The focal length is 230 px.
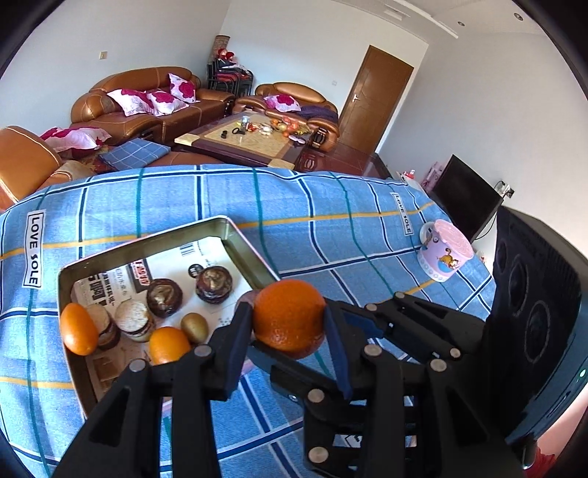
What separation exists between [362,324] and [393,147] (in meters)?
3.985

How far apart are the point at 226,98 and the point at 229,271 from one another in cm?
316.5

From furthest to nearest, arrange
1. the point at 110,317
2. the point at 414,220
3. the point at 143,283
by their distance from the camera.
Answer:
the point at 414,220, the point at 143,283, the point at 110,317

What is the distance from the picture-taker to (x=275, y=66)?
286.0cm

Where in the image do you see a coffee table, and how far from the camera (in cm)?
(250, 140), 139.5 cm

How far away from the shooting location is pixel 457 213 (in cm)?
136.1

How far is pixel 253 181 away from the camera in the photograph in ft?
0.960

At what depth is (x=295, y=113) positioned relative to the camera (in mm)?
2760

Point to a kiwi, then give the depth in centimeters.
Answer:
(194, 323), 17.1 centimeters

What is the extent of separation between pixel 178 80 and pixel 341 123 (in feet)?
9.307

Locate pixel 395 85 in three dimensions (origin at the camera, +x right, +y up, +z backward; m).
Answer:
(1.935, 2.951, -2.843)

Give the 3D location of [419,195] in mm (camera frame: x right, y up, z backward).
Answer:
(327, 138, -476)

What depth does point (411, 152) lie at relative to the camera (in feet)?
8.654

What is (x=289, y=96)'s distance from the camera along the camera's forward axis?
9.082 ft

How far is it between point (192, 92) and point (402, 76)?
346.1 centimetres

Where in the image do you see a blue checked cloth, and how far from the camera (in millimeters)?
(331,228), 342 millimeters

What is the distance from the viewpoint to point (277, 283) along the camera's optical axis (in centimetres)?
12.7

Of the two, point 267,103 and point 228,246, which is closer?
point 228,246

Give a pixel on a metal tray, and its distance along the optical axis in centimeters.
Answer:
(254, 263), 22.5 centimeters

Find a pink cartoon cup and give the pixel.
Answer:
(443, 250)

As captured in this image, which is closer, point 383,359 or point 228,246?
point 383,359

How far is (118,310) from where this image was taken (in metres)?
0.146
